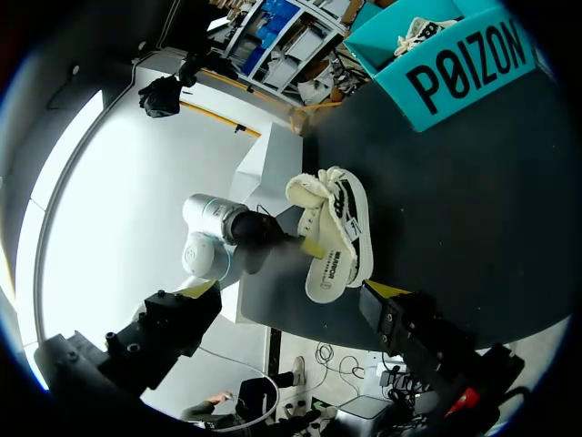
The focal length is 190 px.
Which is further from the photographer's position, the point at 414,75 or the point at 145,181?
the point at 145,181

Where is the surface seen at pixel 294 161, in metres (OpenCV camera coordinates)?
(0.006, -0.189, 0.633)

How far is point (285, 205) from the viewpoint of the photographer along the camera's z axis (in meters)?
0.621

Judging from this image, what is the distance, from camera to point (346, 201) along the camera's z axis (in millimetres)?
348

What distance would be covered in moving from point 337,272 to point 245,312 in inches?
22.13

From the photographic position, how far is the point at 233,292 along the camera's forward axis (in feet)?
4.121

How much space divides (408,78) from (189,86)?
219.9cm

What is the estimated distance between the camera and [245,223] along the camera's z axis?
0.370 metres

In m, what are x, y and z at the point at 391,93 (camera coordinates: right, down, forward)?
(0.155, -0.194, 0.225)

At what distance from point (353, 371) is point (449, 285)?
117.0cm

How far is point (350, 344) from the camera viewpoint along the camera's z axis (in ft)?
0.941

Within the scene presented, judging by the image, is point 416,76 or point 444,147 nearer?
point 416,76

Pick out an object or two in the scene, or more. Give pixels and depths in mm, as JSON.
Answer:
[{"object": "shoe", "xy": [336, 228], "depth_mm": 321}]

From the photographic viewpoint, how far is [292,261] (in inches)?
20.85

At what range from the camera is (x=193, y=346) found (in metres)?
0.070

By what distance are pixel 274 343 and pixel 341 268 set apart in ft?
5.863

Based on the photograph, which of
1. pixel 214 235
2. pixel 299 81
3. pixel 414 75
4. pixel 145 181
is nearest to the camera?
pixel 414 75

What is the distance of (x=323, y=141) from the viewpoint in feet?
1.892
